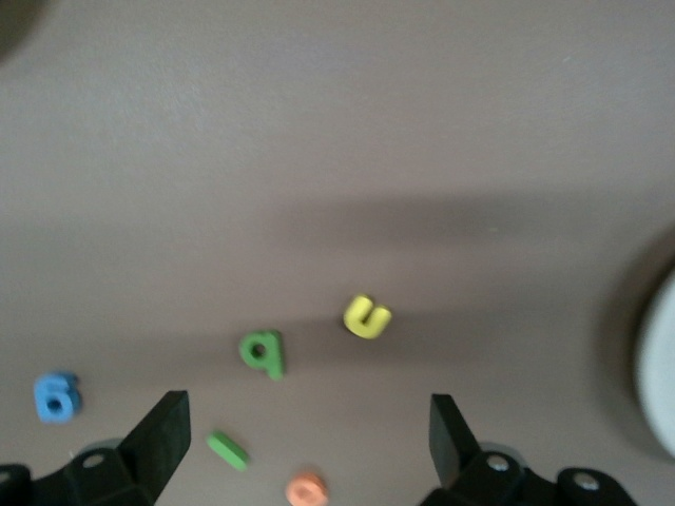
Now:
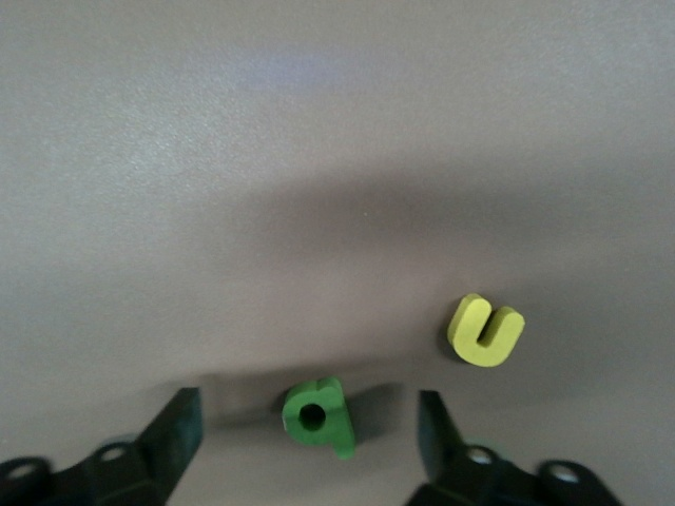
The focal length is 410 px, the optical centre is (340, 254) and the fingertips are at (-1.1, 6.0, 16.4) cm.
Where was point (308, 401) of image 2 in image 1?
[257, 341]
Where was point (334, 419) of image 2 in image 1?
[272, 354]
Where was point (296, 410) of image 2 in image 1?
[249, 345]
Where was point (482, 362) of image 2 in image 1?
[363, 334]
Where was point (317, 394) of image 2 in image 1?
[263, 339]
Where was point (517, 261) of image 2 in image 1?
[392, 279]
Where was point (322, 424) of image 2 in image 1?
[263, 356]
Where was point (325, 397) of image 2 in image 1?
[268, 341]
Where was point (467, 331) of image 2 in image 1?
[356, 316]
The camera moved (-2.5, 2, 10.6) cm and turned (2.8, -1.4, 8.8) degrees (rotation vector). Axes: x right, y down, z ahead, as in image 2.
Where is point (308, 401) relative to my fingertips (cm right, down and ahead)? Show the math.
Match in image 1: (257, 341)
Lens distortion: small
Corrected for the turn = (257, 341) rotated by (-2.8, 1.4, -8.8) degrees = (282, 373)
Parallax in y = 373 - 401 = -28 px
Pixels from centre = 373 - 254 = 119 px
Depth = (focal length * move down - pixels from centre * move ahead) / parallax = (410 * 2 - 119 * 10.6) / (-28) = (820 - 1261.4) / (-28) = -441.4 / (-28) = 15.8 cm
Right of the camera = (x - centre x) * depth / focal length = (308 - 340) * 15.8 / 410 = -1.2 cm
Down from the camera = (y - centre y) * depth / focal length = (401 - 254) * 15.8 / 410 = 5.7 cm
Offset = (right, down, depth) - fingertips = (-1.2, 5.7, 15.8) - (-1.1, 6.0, 16.4) = (-0.1, -0.3, -0.6) cm
Between the fingers? yes
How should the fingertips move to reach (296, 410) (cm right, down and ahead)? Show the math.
Match in image 1: (249, 345)
Lens distortion: small
Corrected for the turn = (249, 345) rotated by (-2.8, 1.4, -8.8) degrees = (275, 378)
Parallax in y = 378 - 410 = -32 px
Pixels from centre = 378 - 254 = 124 px
Depth = (focal length * move down - pixels from centre * move ahead) / parallax = (410 * 2 - 124 * 10.6) / (-32) = (820 - 1314.4) / (-32) = -494.4 / (-32) = 15.4 cm
Right of the camera = (x - centre x) * depth / focal length = (296 - 340) * 15.4 / 410 = -1.7 cm
Down from the camera = (y - centre y) * depth / focal length = (410 - 254) * 15.4 / 410 = 5.9 cm
Offset = (right, down, depth) - fingertips = (-1.7, 5.9, 15.4) - (-1.1, 6.0, 16.4) = (-0.6, -0.1, -1.0) cm
Between the fingers? yes
